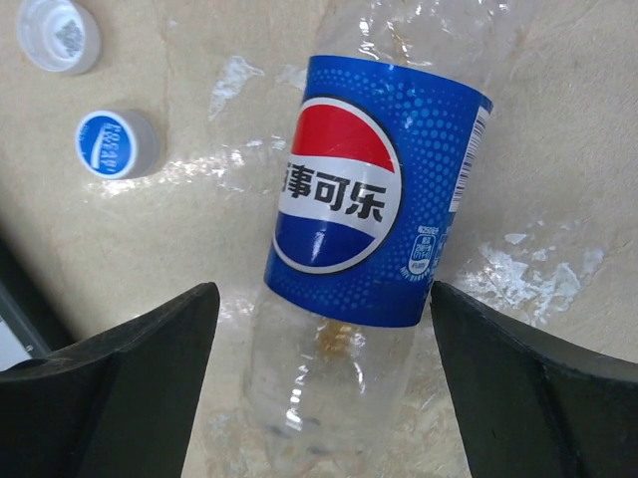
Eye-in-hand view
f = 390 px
Suppose the white cap @ (116,141) gets bumped rightward in the photo. Does that move it toward the centre?
yes

Suppose someone exchanges the positions of the Pepsi bottle @ (404,72) and the white cap @ (116,141); where would the white cap @ (116,141) sit relative to the Pepsi bottle @ (404,72) in the photo, left or right?
right

Consider two claims. First: the Pepsi bottle @ (404,72) is farther from the lens than the white cap @ (116,141). Second: the white cap @ (116,141) is farther from the lens than the Pepsi bottle @ (404,72). Which one is wrong, the first claim or the second claim?
the first claim

